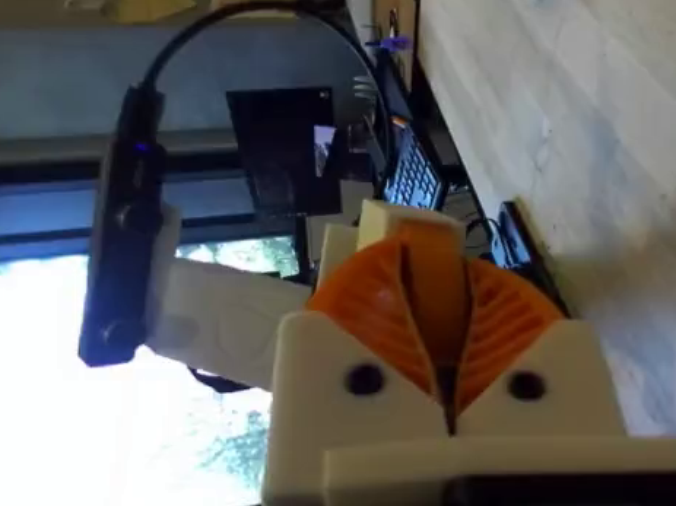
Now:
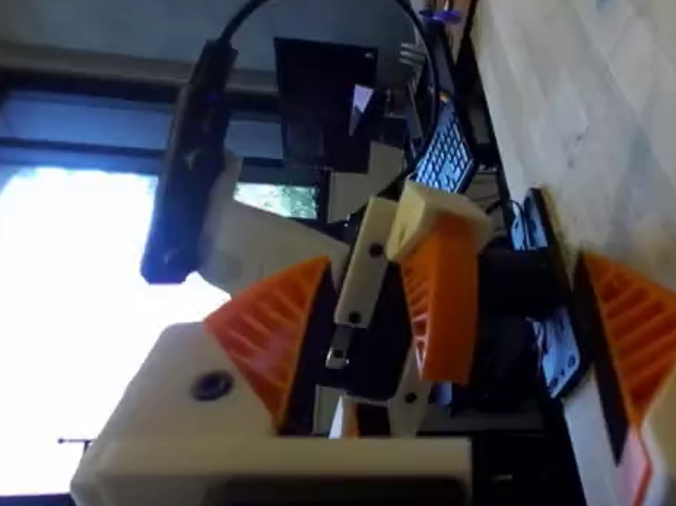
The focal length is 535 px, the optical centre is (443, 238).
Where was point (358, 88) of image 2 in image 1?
[318, 129]
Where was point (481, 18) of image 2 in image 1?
[425, 37]
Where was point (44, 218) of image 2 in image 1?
[20, 312]
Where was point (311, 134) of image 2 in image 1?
[279, 182]
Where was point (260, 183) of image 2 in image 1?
[239, 238]
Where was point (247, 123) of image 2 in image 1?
[212, 181]
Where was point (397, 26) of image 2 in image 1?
[348, 62]
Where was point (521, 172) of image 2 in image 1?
[491, 187]
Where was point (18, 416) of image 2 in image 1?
out of view
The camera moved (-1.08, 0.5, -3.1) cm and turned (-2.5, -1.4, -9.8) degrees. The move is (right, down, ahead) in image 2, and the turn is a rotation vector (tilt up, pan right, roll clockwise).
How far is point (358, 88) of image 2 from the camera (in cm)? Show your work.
In image 1: (318, 129)
Lens distortion: small
Without the rotation = (318, 129) rotated by (2.5, 1.4, 9.8) degrees = (353, 86)
Disparity in x = 353 - 358 = -5 px, too small to triangulate
Estimated depth ~ 187.7 cm
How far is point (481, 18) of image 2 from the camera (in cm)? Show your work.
In image 1: (425, 37)
Lens distortion: small
Without the rotation = (425, 37) rotated by (2.5, 1.4, 9.8) degrees = (475, 11)
Disparity in y = 11 - 18 = -7 px, too small to triangulate
Estimated depth ~ 80.1 cm
